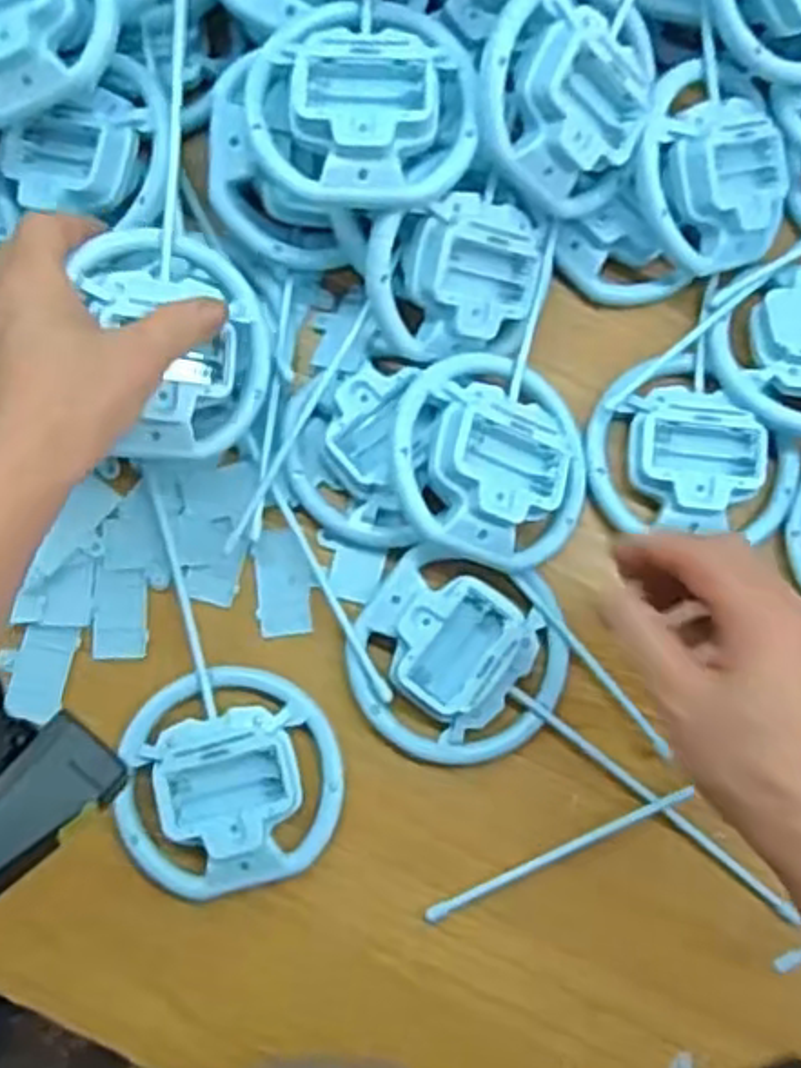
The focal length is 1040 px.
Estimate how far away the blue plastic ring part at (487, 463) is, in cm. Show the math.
Opposite edges: (487, 354), (487, 566)
Physical span ≈ 10.0 cm
Span in pixels = 566 - 354 = 212 px
Depth = focal length · physical span / span in pixels = 1040 · 10.0 / 212 = 49.1 cm
